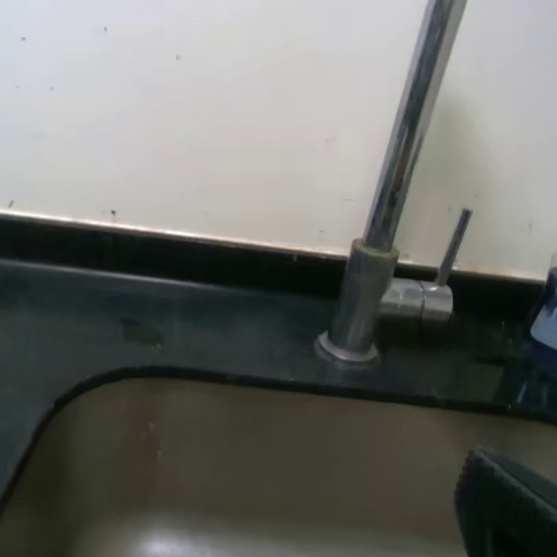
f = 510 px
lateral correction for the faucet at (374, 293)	Right.
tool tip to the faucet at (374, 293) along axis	277 mm.
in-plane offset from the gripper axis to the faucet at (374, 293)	122 mm right / 121 mm down.
